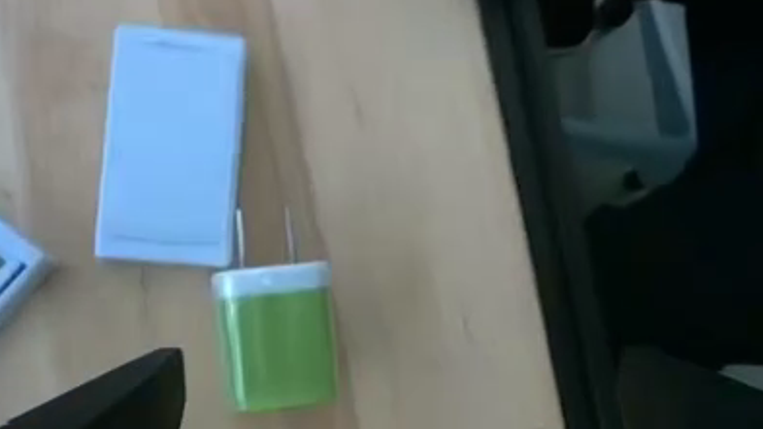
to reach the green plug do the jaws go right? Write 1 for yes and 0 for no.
0
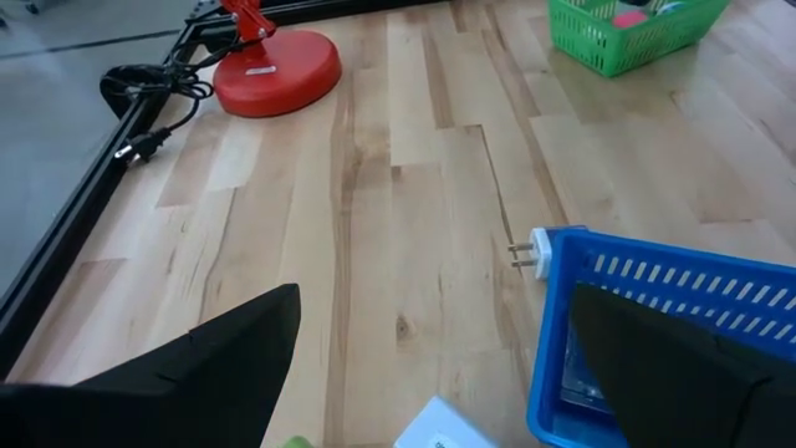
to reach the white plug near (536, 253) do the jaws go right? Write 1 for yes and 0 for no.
1
